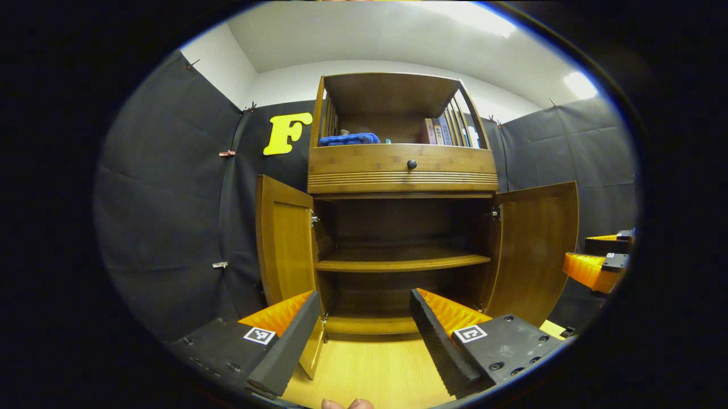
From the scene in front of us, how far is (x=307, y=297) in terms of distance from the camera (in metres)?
0.13

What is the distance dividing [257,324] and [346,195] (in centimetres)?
43.8

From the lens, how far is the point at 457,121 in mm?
646

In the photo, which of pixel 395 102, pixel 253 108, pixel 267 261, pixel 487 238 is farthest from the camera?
pixel 253 108

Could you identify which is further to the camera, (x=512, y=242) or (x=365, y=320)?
(x=365, y=320)

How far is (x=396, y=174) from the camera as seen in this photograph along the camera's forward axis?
1.574ft

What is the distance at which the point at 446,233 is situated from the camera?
0.81m

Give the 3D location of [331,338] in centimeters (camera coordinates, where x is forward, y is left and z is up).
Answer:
(51.8, 11.6, -56.4)

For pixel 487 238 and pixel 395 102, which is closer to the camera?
pixel 487 238

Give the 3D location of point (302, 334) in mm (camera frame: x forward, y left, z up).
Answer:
(89, 40, -96)

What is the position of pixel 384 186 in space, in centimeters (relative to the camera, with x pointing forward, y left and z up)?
(47.9, -5.8, 6.7)

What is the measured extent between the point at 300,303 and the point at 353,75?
83.7 centimetres

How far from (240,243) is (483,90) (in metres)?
2.40

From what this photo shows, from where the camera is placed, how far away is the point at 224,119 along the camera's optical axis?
2.515ft

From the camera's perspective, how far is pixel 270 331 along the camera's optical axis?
0.07 meters

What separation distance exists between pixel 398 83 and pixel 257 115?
944 millimetres

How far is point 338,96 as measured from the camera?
715 millimetres

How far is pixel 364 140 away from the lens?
54.0 centimetres

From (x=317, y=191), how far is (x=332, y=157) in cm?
12.1

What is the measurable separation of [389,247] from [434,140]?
581 millimetres

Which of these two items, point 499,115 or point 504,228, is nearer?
point 504,228

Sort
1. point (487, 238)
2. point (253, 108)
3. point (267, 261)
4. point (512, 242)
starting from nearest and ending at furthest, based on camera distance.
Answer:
point (267, 261) < point (512, 242) < point (487, 238) < point (253, 108)

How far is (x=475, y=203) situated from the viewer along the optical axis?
57.4 centimetres
